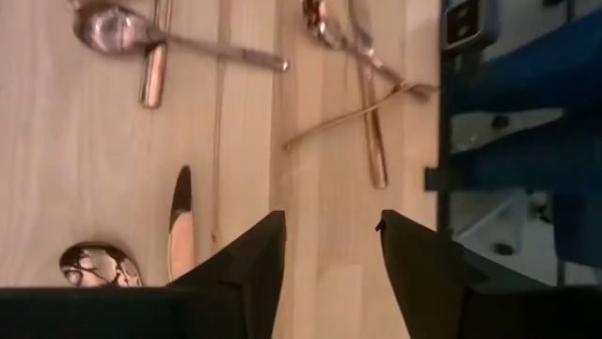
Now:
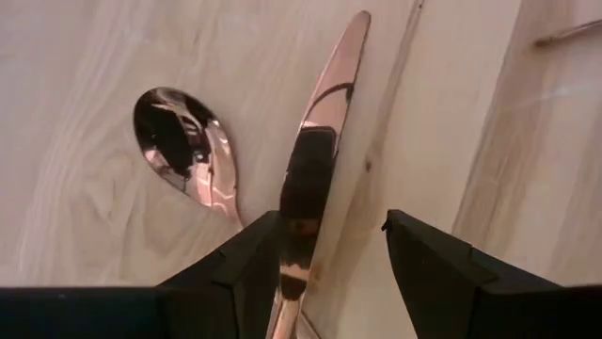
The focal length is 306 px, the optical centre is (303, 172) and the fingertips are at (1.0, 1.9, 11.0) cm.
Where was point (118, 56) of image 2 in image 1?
[23, 226]
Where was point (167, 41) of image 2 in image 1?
[60, 205]
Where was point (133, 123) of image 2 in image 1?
[59, 270]
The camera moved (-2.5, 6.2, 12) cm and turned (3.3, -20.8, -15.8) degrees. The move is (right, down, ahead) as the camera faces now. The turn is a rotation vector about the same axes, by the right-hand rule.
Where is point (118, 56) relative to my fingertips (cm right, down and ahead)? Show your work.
In image 1: (23, 226)
Lens distortion: small
Corrected for the turn = (23, 226) rotated by (-3.3, 20.8, 15.8) degrees = (175, 182)
Parallax in y = 182 − 56 = 126 px
Pixels from centre = 182 − 172 = 10 px
Depth = (focal length × move down − pixels from centre × move ahead) / parallax = (306 × 6.2 − 10 × 12) / 126 = (1897.2 − 120) / 126 = 1777.2 / 126 = 14.1 cm
Right of the camera ≈ -8.7 cm
Down from the camera ≈ -5.4 cm
From the fingertips = (right, down, depth) − fingertips = (-8.7, -5.4, 14.1) − (1.0, 1.9, 11.0) = (-9.7, -7.3, 3.1) cm
Would the fingertips close on that exact spot? no
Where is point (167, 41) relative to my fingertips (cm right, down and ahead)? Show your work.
In image 1: (60, 205)
Lens distortion: small
Corrected for the turn = (60, 205) rotated by (-3.3, 20.8, 15.8) degrees = (202, 173)
Parallax in y = 173 − 41 = 132 px
Pixels from centre = 173 − 172 = 1 px
Depth = (focal length × move down − pixels from centre × move ahead) / parallax = (306 × 6.2 − 1 × 12) / 132 = (1897.2 − 12) / 132 = 1885.2 / 132 = 14.3 cm
Right of the camera = (x − centre x) × depth / focal length = (167 − 303) × 14.3 / 306 = -6.4 cm
Down from the camera = (y − centre y) × depth / focal length = (41 − 172) × 14.3 / 306 = -6.1 cm
From the fingertips = (right, down, depth) − fingertips = (-6.4, -6.1, 14.3) − (1.0, 1.9, 11.0) = (-7.4, -8.0, 3.3) cm
Would the fingertips close on that exact spot? no
